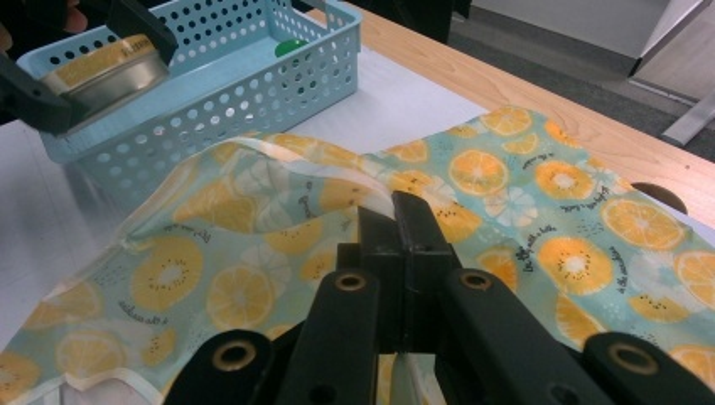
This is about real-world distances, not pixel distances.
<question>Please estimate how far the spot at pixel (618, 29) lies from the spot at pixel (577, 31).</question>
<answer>14.4 cm.</answer>
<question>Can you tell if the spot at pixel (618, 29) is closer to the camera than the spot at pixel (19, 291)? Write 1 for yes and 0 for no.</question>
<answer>0</answer>
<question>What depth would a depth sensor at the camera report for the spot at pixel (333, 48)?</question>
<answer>35.7 cm.</answer>
